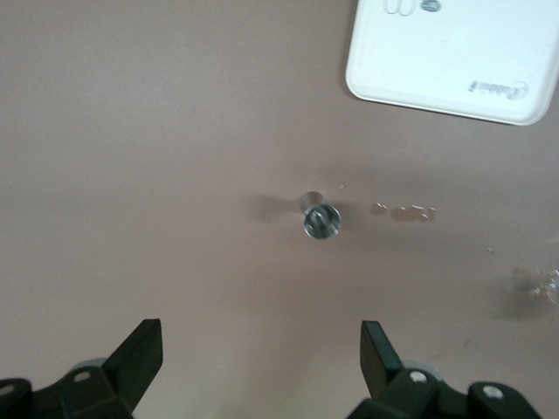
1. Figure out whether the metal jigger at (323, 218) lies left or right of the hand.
right
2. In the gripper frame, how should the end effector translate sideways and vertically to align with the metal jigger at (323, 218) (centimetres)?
right: 6.3, up: 3.1
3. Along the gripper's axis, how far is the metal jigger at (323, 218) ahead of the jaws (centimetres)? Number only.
28.1
